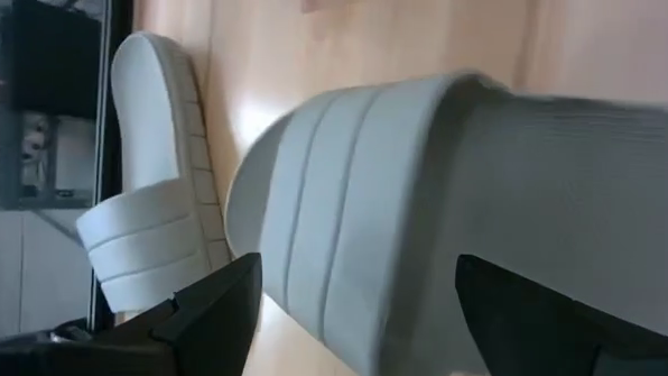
With the camera looking straight north, which compass direction, west or east, leads from the wide strap at (140, 229) toward the grey slide at (427, 170)?
East.

Suppose someone mistakenly exchanged the positions of the grey slide at (427, 170) and the wide strap at (140, 229). Would the wide strap at (140, 229) end up on the right or left of the grey slide at (427, 170) from this camera's view?
Right.

A list sorted from nearest to farthest from the camera puts the wide strap at (140, 229) before the grey slide at (427, 170). Is that order correct or wrong?
Wrong.

